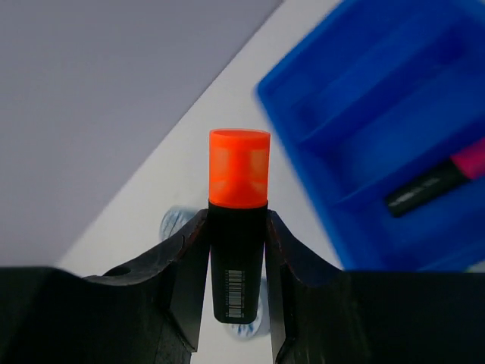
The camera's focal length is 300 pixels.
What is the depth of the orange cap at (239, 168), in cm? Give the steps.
Actual span ≈ 2.6 cm
Edges: (209, 168), (268, 169)
Span in pixels = √((268 - 209)² + (169 - 168)²) = 59 px
Depth = focal length · actual span / span in pixels = 300 · 2.6 / 59 = 13.2 cm
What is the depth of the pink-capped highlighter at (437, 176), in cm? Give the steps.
Actual span ≈ 2.5 cm
Edges: (433, 167), (446, 192)
Span in pixels = √((446 - 433)² + (192 - 167)²) = 28 px
Depth = focal length · actual span / span in pixels = 300 · 2.5 / 28 = 26.8 cm
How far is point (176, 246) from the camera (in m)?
0.10
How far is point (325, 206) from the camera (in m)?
0.27
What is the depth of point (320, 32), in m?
0.31
